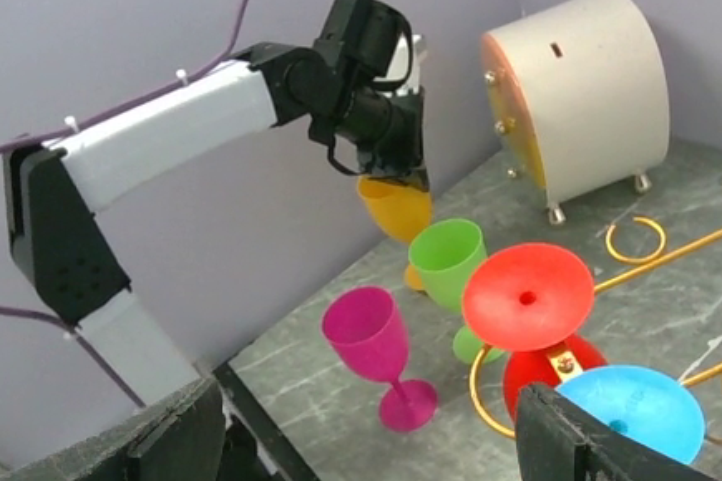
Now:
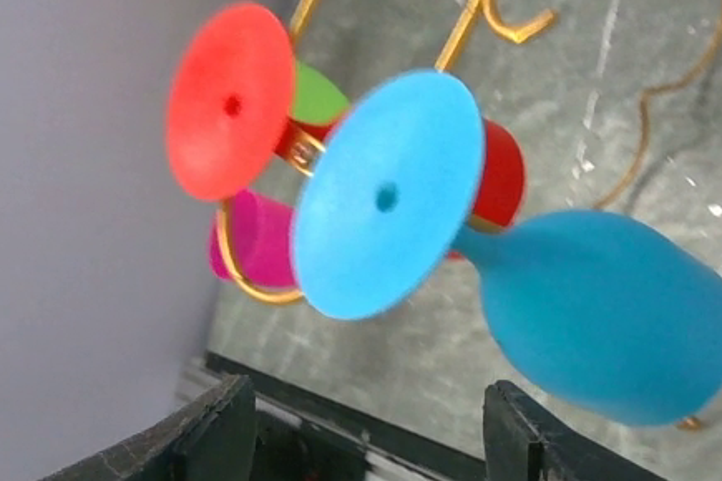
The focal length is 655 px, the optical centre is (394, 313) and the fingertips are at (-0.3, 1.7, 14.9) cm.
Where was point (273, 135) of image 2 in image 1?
[553, 338]
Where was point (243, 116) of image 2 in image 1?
[531, 310]
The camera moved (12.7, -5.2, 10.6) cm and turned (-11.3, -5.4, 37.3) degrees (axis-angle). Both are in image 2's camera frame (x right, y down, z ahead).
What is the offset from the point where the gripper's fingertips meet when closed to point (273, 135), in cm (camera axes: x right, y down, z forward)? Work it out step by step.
In image 1: (553, 338)
Lens distortion: small
Without the rotation = (553, 338) rotated by (11.3, 5.4, -37.3) degrees = (561, 88)
Shift in x = 561 - 273 = 288 px
Pixels from centre = 561 - 394 = 167 px
Depth = (focal length × move right - pixels from centre × move ahead) / shift = (655 × 12.7 - 167 × 10.6) / 288 = (8318.5 - 1770.2) / 288 = 6548.3 / 288 = 22.7 cm
Right of the camera = (x - centre x) × depth / focal length = (273 - 394) × 22.7 / 655 = -4.2 cm
Down from the camera = (y - centre y) × depth / focal length = (135 - 313) × 22.7 / 655 = -6.2 cm
From the fingertips = (right, down, depth) - fingertips = (-4.2, -6.2, 22.7) - (-0.3, 1.7, 14.9) = (-3.9, -7.9, 7.8) cm
Between the fingers? no
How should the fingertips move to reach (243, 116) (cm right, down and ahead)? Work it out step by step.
In image 1: (531, 310)
Lens distortion: small
Without the rotation = (531, 310) rotated by (11.3, 5.4, -37.3) degrees = (524, 78)
Shift in x = 524 - 243 = 281 px
Pixels from centre = 524 - 394 = 130 px
Depth = (focal length × move right - pixels from centre × move ahead) / shift = (655 × 12.7 - 130 × 10.6) / 281 = (8318.5 - 1378) / 281 = 6940.5 / 281 = 24.7 cm
Right of the camera = (x - centre x) × depth / focal length = (243 - 394) × 24.7 / 655 = -5.7 cm
Down from the camera = (y - centre y) × depth / focal length = (116 - 313) × 24.7 / 655 = -7.4 cm
From the fingertips = (right, down, depth) - fingertips = (-5.7, -7.4, 24.7) - (-0.3, 1.7, 14.9) = (-5.4, -9.1, 9.8) cm
Between the fingers? no
